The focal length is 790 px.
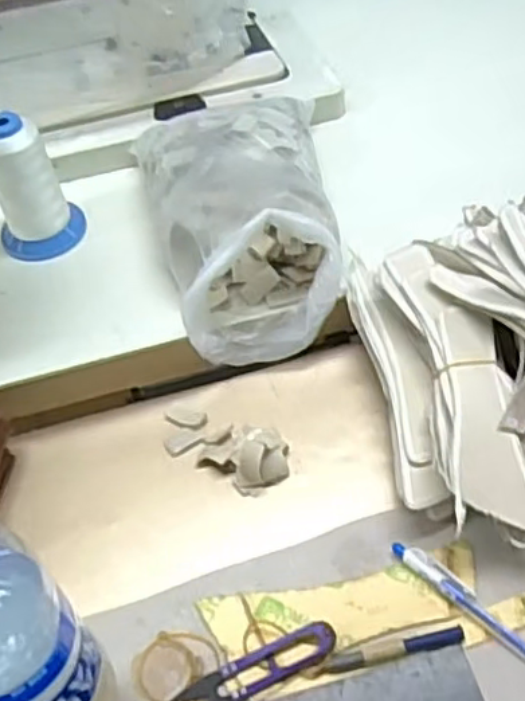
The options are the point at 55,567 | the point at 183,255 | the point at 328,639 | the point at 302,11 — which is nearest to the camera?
the point at 328,639

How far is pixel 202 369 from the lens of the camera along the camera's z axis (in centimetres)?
58.7

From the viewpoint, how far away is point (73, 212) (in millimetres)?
670

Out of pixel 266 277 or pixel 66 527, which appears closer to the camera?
pixel 66 527

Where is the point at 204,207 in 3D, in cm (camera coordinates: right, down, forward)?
(-4.1, -10.3, 56.7)

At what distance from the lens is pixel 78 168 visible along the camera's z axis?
689 mm

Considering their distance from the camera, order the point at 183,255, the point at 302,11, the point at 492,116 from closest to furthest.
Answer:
1. the point at 183,255
2. the point at 492,116
3. the point at 302,11

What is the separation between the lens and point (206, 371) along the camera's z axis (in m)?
0.588

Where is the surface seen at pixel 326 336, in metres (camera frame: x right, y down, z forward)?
(0.050, -0.011, 0.610)

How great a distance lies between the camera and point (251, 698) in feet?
1.483

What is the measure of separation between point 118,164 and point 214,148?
0.137m

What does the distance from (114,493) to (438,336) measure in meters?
0.246

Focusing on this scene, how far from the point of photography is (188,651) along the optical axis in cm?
47.1

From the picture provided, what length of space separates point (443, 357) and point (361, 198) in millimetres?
231

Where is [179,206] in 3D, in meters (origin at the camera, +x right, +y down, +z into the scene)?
(-0.061, -0.106, 0.583)

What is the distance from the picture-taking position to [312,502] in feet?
1.749

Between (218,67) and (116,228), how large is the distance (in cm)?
21.0

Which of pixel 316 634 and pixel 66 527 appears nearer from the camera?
pixel 316 634

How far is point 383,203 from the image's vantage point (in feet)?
2.270

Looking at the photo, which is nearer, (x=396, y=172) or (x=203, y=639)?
(x=203, y=639)

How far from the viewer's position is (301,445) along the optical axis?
562 mm

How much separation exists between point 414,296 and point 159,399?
0.662 feet

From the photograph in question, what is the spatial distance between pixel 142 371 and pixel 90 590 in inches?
6.19
